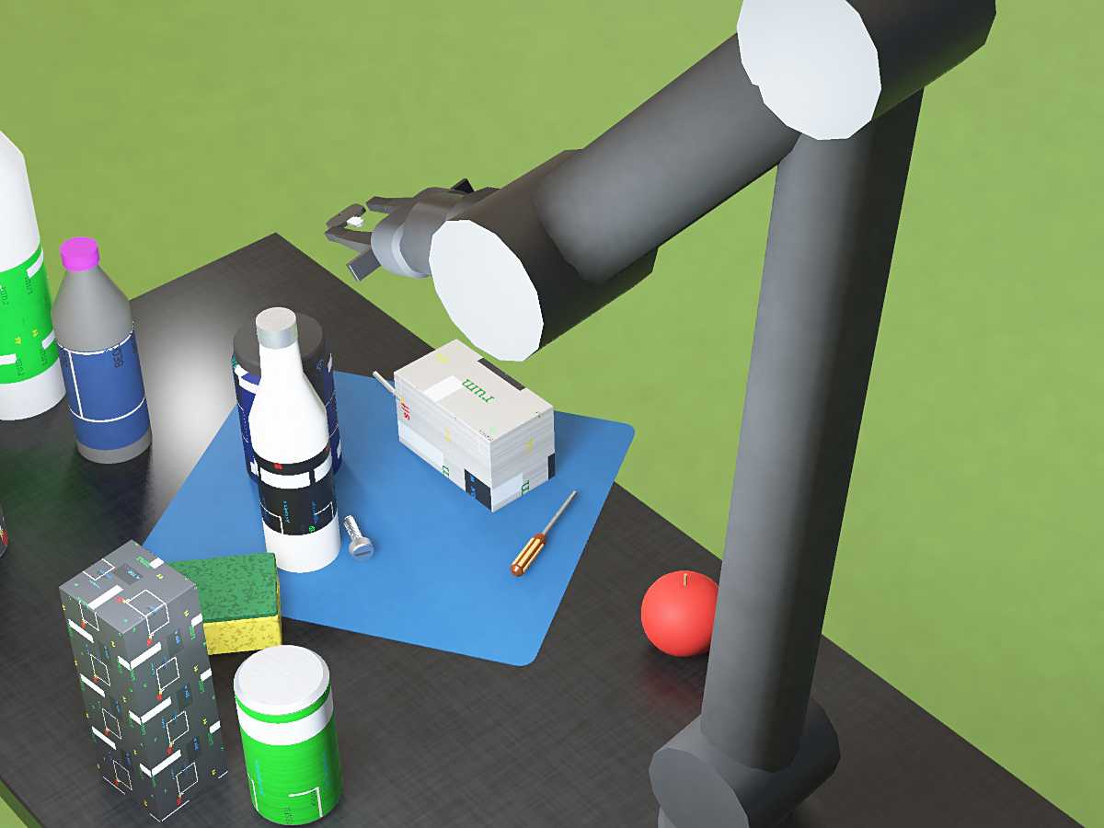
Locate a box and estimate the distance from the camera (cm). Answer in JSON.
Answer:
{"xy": [145, 678], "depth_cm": 153.6}

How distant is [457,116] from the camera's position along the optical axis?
140.66 inches

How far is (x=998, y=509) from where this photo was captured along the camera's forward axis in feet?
9.272

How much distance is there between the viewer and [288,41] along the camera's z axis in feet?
12.356

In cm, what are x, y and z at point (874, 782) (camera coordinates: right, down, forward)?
(23.2, 26.6, 163.2)

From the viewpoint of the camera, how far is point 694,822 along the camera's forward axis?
1517 mm

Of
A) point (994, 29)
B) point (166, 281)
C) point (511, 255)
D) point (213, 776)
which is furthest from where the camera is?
point (994, 29)

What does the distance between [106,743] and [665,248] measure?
179.6 cm

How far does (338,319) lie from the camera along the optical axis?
6.823ft

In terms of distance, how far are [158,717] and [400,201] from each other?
1.295 ft

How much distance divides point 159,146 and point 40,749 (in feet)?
6.485

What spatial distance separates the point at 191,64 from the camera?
3.715 m

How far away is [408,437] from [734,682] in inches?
22.40

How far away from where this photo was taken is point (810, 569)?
1355 millimetres

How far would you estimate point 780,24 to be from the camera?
1.103m

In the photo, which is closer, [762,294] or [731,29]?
[762,294]

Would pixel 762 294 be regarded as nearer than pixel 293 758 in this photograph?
Yes

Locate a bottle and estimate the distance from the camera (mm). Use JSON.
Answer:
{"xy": [99, 359], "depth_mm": 1858}

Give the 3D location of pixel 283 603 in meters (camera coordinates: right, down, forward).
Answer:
(-0.212, 0.150, 1.789)
